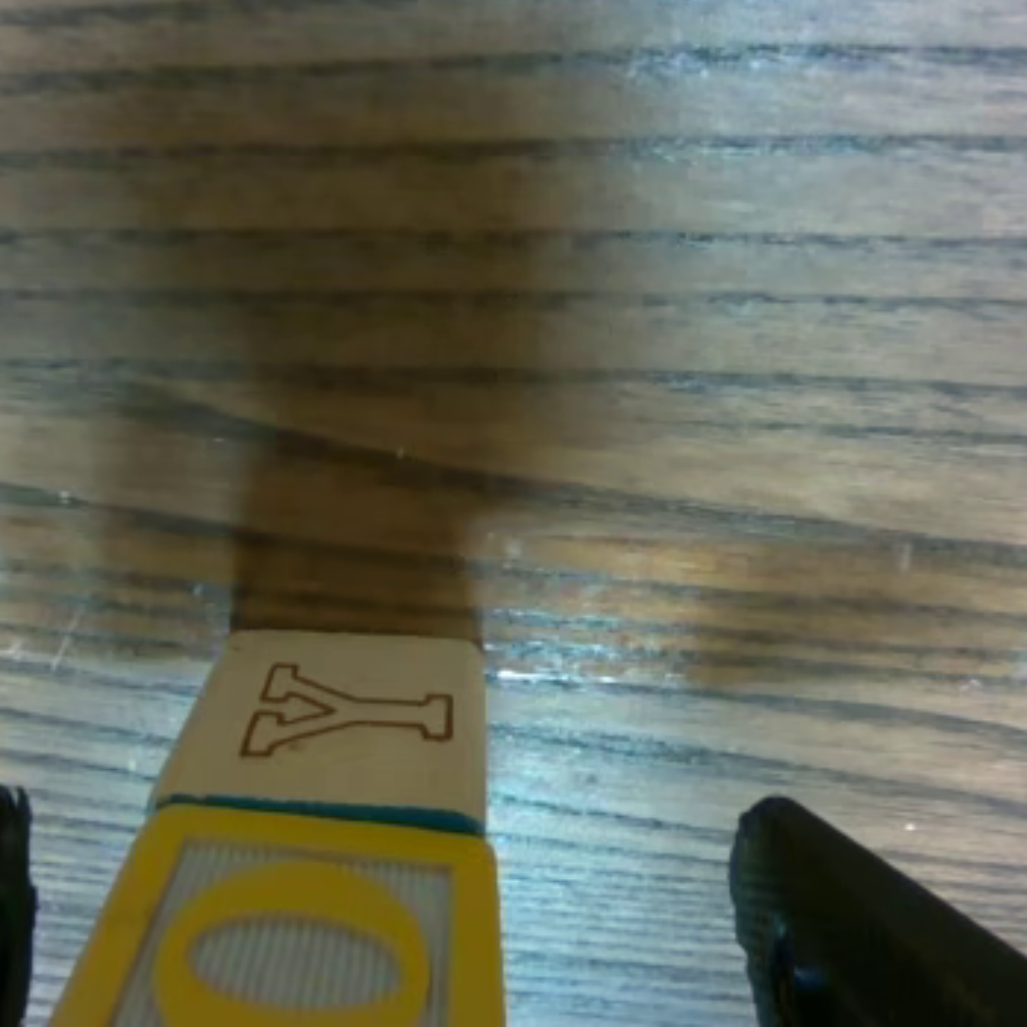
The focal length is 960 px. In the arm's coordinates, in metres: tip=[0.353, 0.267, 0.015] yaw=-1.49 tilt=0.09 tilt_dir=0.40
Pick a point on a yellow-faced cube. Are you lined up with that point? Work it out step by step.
Yellow-faced cube: at (283, 919)
Where the gripper would land: (414, 724)
Error right in the image ≈ -0.008 m
Error up in the image ≈ 0.011 m, ignoring height (the point only appears below the landing spot because of the viewpoint)
Image right, in the arm's axes = (cos(yaw), sin(yaw)) = (cos(-1.49), sin(-1.49)) = (0.081, -0.997)
Image up, in the arm's axes = (-sin(yaw), cos(yaw)) = (0.997, 0.081)
Move = error right × image right + error up × image up = -0.008 × (0.081, -0.997) + 0.011 × (0.997, 0.081) = (0.010, 0.009) m
Goal = tip + move = (0.353, 0.267) + (0.010, 0.009) = (0.363, 0.276) m
Length of the move = √(0.010² + 0.009²) = 0.013 m
Lined up (within 0.02 m)? 0.013 < 0.02, so yes
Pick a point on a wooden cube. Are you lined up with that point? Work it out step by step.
Wooden cube: at (336, 719)
Where the gripper would land: (414, 724)
Error right in the image ≈ -0.007 m
Error up in the image ≈ 0.012 m
Image right, in the arm's axes = (cos(yaw), sin(yaw)) = (cos(-1.49), sin(-1.49)) = (0.081, -0.997)
Image up, in the arm's axes = (-sin(yaw), cos(yaw)) = (0.997, 0.081)
Move = error right × image right + error up × image up = -0.007 × (0.081, -0.997) + 0.012 × (0.997, 0.081) = (0.011, 0.008) m
Goal = tip + move = (0.353, 0.267) + (0.011, 0.008) = (0.364, 0.275) m
Length of the move = √(0.011² + 0.008²) = 0.014 m
Lined up (within 0.02 m)? 0.014 < 0.02, so yes
